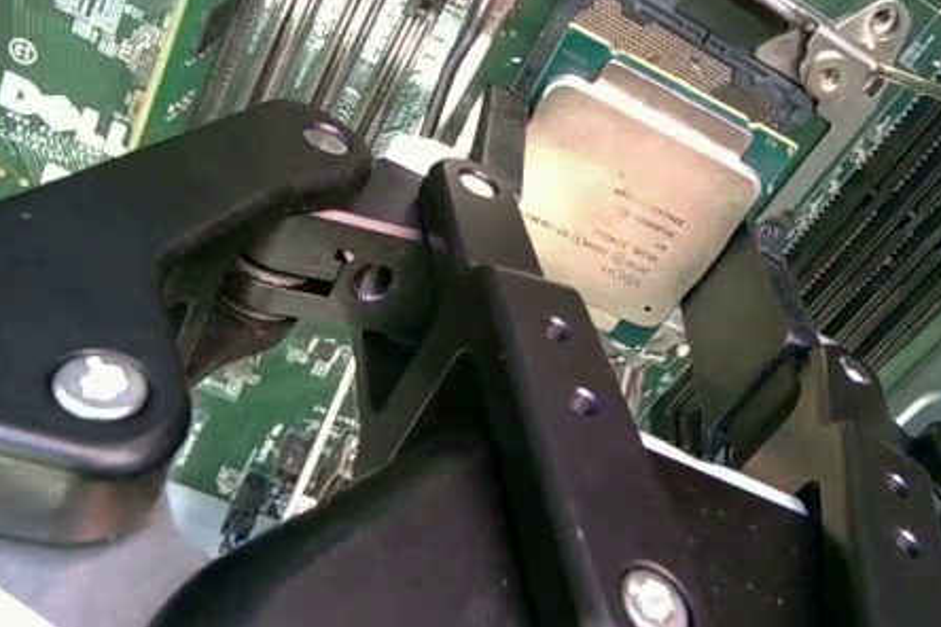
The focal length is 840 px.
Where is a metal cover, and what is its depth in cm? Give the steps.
Position in the image: (638, 195)
Edges: (529, 122), (717, 253)
Size in pixels = sqrt((717 - 529)^2 + (253 - 122)^2) = 229 px
Actual size ≈ 4.2 cm
Distance from the camera = focal length * actual size / size in pixels = 840 * 4.2 / 229 = 15.4 cm
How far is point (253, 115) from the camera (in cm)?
10.0
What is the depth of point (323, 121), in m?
0.107
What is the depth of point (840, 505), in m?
0.088
